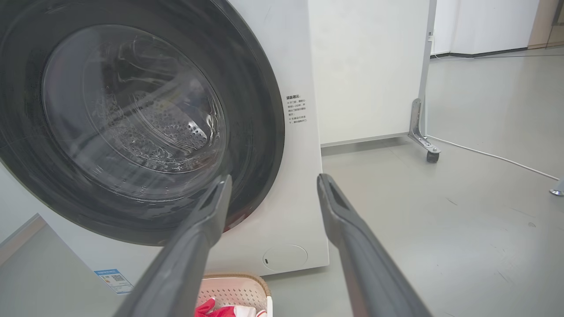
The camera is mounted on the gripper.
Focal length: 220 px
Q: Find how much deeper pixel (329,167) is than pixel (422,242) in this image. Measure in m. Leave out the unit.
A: 0.461
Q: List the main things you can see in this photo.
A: Washing machine, basket with cloth, gripper fingers, white panel on wheels, cable, floor
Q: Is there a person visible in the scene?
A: No, nobody is visible.
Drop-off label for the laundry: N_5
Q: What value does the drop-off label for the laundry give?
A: N_5
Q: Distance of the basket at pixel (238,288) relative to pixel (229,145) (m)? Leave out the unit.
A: 0.318
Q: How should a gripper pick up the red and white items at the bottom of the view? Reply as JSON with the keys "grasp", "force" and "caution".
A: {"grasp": "pinch a raised fold from above", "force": "gentle but firm", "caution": "avoid catching the rim around them"}
